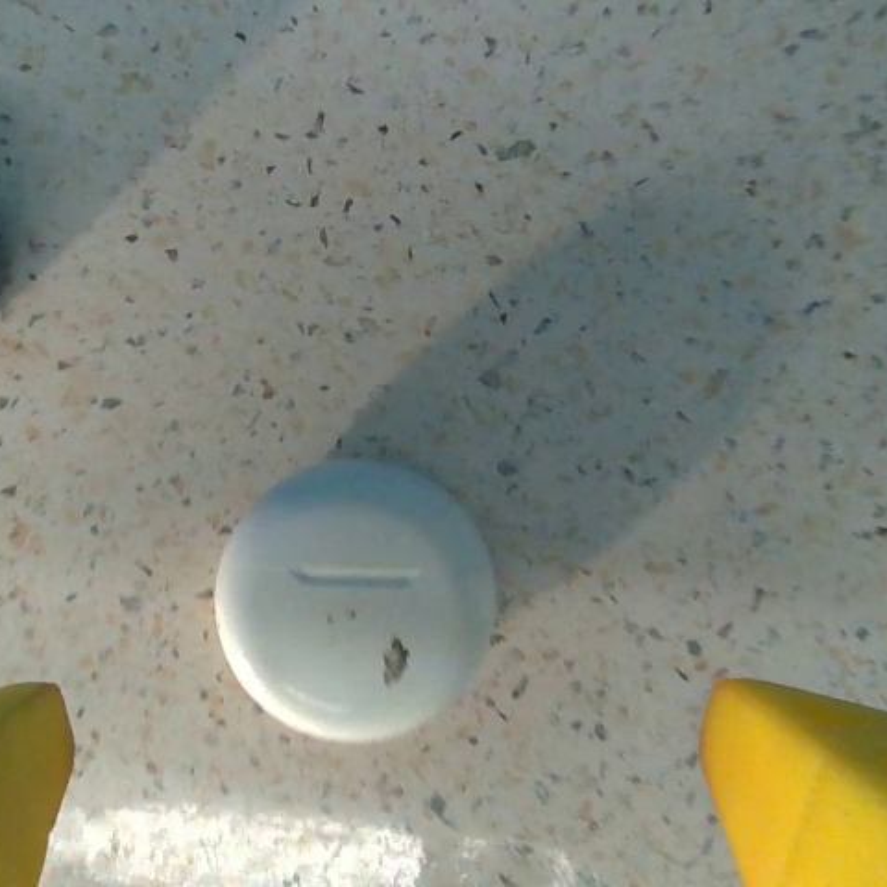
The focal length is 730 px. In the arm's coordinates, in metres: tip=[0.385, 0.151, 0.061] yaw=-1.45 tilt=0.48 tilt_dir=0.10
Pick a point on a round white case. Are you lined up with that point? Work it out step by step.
Round white case: at (355, 595)
Where the gripper would land: (382, 661)
Gap right in the picture ≈ -0.005 m
Gap up in the picture ≈ 0.011 m
Picture right, in the arm's axes = (cos(yaw), sin(yaw)) = (cos(-1.45), sin(-1.45)) = (0.121, -0.993)
Picture up, in the arm's axes = (-sin(yaw), cos(yaw)) = (0.993, 0.121)
Move = gap right · picture right + gap up · picture up = -0.005 · (0.121, -0.993) + 0.011 · (0.993, 0.121) = (0.010, 0.006) m
New position = tip + move = (0.385, 0.151) + (0.010, 0.006) = (0.395, 0.157) m
Distance to move = √(0.010² + 0.006²) = 0.012 m
Lined up (within 0.02 m)? 0.012 < 0.02, so yes
